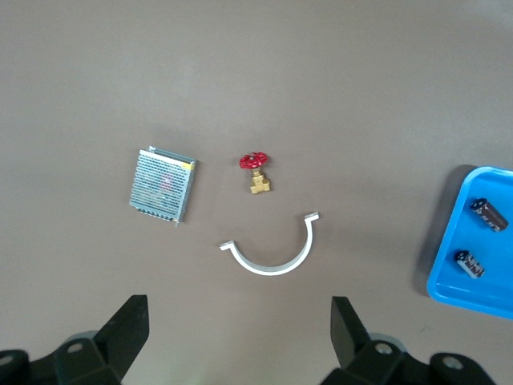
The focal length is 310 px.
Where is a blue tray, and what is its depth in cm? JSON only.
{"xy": [489, 293], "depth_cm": 60.2}
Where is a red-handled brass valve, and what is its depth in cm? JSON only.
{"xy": [252, 162], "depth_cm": 55.4}
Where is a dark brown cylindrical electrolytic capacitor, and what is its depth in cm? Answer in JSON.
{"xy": [479, 206], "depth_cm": 54.8}
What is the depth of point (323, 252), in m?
0.62
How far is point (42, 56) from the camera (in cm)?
59.0
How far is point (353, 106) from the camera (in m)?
0.56
